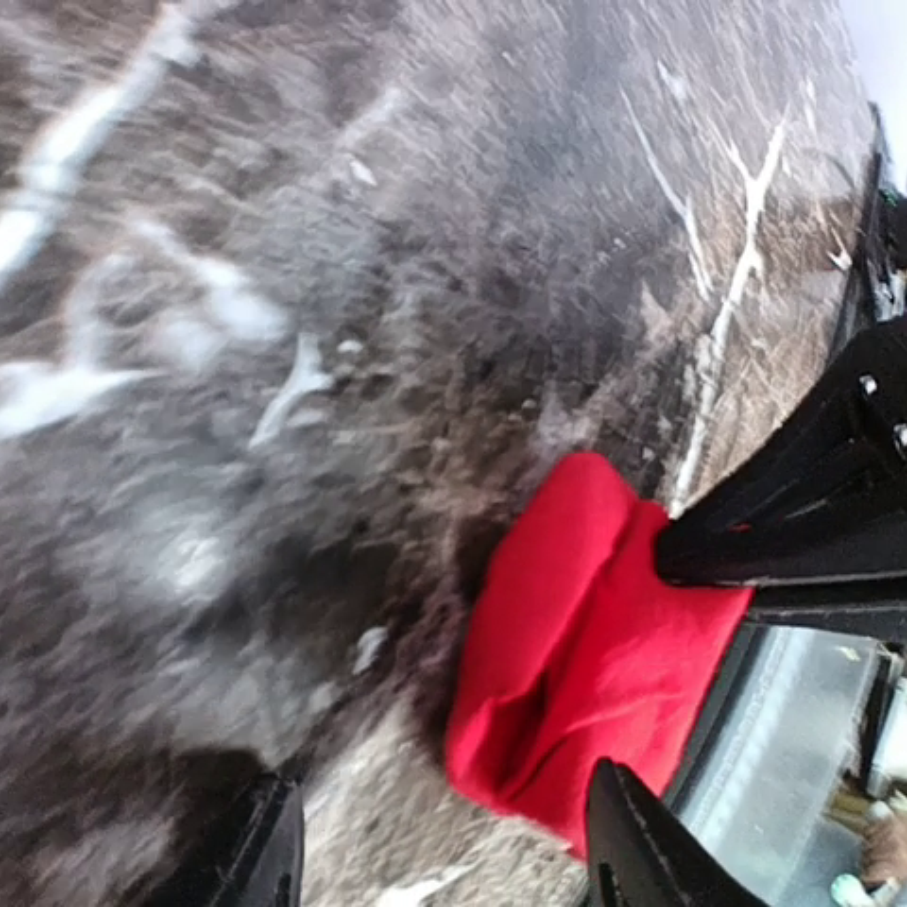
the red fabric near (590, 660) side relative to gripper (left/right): right
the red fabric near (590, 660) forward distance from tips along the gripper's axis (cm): 3
